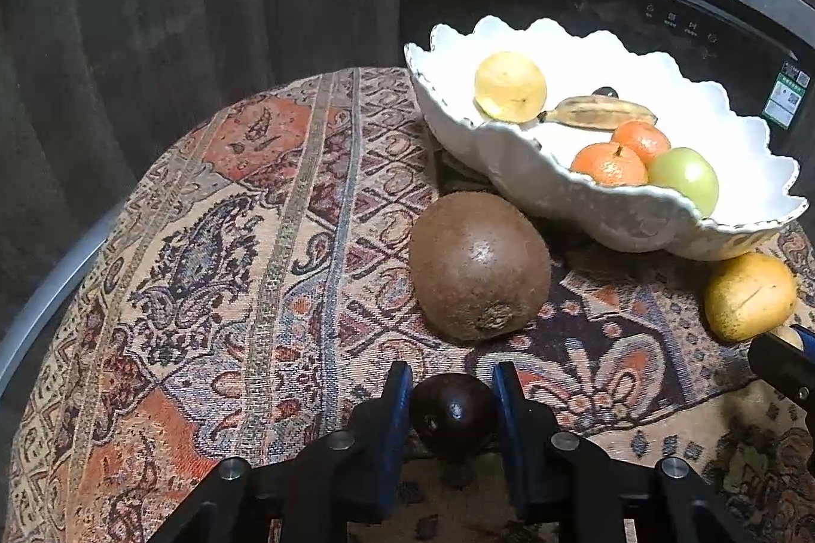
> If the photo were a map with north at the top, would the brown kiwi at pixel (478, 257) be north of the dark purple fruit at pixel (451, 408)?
yes
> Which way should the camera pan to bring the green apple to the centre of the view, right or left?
right
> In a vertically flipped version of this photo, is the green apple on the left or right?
right
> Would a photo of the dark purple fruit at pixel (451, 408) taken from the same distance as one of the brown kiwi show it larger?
no
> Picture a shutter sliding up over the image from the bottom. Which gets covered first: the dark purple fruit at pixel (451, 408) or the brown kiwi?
the dark purple fruit
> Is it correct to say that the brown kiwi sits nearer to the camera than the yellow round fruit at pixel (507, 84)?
yes
